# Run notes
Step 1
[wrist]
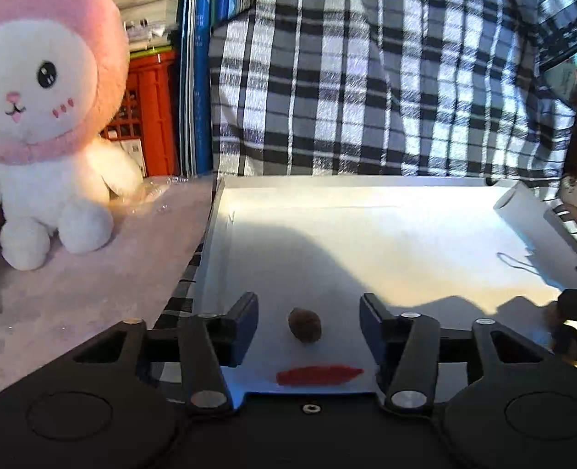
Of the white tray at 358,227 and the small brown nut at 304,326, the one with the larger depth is the white tray.
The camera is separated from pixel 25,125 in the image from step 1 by eighteen centimetres.
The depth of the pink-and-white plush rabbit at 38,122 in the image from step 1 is nineteen centimetres.
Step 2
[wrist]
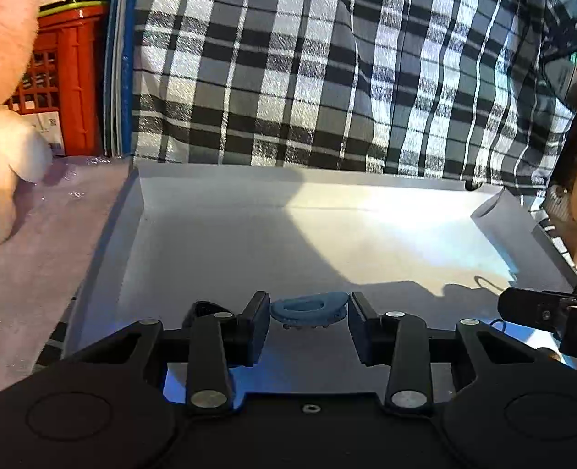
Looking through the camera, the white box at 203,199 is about twenty-three centimetres away.
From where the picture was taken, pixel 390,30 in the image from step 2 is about twenty-two centimetres away.
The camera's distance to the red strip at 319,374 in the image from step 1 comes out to seventeen centimetres.
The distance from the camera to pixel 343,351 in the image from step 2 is seventeen centimetres.
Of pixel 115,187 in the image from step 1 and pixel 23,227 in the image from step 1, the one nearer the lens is pixel 23,227 in the image from step 1.
